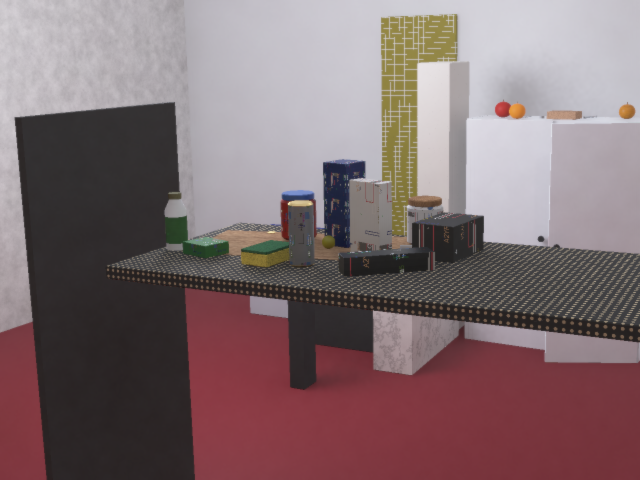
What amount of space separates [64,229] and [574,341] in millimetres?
2348

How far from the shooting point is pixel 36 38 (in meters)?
4.390

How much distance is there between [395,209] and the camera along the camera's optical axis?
15.870 ft

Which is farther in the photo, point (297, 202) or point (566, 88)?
point (566, 88)

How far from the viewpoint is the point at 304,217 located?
1872 millimetres

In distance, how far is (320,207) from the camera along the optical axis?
5115 mm

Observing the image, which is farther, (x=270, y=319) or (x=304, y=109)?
(x=304, y=109)

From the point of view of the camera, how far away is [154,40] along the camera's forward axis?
16.813 feet

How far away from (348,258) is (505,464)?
135.5 cm

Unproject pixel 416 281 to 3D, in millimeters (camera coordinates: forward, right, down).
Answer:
(1763, 186, 80)

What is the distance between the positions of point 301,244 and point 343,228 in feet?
0.670

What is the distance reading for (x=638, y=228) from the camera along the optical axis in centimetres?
362.3

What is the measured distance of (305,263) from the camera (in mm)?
1891

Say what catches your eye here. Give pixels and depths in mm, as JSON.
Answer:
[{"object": "can", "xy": [301, 233], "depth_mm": 1877}]

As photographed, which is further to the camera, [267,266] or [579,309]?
[267,266]

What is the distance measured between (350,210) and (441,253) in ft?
0.734

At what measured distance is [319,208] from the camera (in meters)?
5.120

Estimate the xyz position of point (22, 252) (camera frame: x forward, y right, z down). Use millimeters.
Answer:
(4425, -1440, 60)
